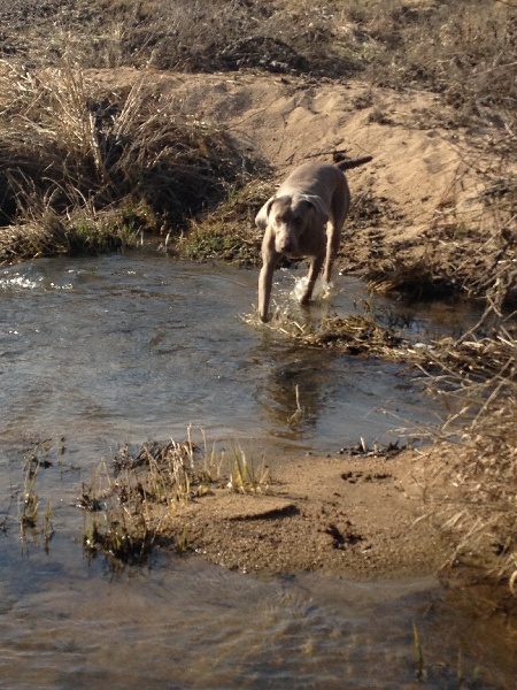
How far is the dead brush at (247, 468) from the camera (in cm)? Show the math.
Opposite edges: (239, 445), (239, 493)
True size across the view ≈ 23.2 cm
Size in the image = 493 - 445 = 48 px
Focal length ≈ 1070 px
Distance = focal length · true size / size in the image = 1070 · 23.2 / 48 = 517.2 cm
